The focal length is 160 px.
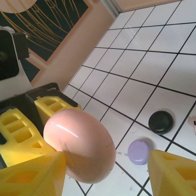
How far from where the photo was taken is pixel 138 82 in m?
0.429

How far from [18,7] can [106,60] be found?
14.66 inches

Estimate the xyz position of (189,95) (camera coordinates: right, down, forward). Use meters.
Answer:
(0.185, -0.005, 0.319)

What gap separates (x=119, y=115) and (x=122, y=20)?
0.466 meters

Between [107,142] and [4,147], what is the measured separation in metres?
0.062

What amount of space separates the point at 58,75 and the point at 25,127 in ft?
2.120

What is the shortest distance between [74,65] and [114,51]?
0.788 feet

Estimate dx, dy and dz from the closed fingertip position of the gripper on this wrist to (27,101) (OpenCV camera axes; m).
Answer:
(-0.072, -0.032, 0.062)

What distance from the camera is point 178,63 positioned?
0.377 m

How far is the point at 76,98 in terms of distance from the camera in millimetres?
596

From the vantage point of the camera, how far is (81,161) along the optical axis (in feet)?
0.285

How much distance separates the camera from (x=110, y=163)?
0.089 metres

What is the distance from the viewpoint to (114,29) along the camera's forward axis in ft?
2.245

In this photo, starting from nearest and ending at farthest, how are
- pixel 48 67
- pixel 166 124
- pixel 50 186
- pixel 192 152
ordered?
pixel 50 186 < pixel 192 152 < pixel 166 124 < pixel 48 67

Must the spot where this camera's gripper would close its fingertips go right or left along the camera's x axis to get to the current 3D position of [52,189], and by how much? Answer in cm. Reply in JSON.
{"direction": "left", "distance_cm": 2.6}

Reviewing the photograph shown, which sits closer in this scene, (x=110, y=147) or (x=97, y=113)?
(x=110, y=147)

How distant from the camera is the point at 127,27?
62.1 centimetres

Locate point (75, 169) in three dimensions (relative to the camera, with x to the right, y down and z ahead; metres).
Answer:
(-0.013, 0.041, 0.091)

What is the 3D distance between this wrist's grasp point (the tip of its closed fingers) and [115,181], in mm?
272

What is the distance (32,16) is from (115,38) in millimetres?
331

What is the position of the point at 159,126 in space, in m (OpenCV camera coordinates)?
(0.119, 0.056, 0.308)

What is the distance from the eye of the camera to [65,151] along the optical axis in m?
0.090

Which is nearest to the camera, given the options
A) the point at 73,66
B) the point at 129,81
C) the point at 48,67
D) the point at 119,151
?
the point at 119,151

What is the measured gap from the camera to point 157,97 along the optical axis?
0.366 metres

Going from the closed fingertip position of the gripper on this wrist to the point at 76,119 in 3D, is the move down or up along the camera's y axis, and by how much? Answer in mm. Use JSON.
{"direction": "up", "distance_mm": 23}

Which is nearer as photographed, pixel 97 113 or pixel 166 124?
pixel 166 124

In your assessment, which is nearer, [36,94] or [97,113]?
[36,94]
